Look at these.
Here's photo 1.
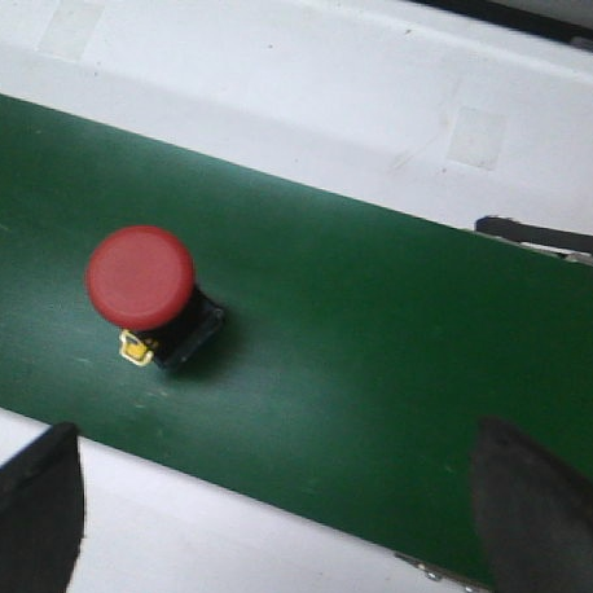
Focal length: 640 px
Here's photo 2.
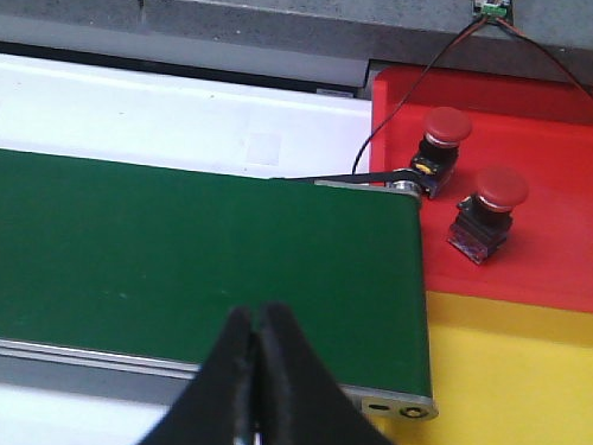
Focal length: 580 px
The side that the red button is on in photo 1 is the left.
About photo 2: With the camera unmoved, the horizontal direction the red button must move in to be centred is left.
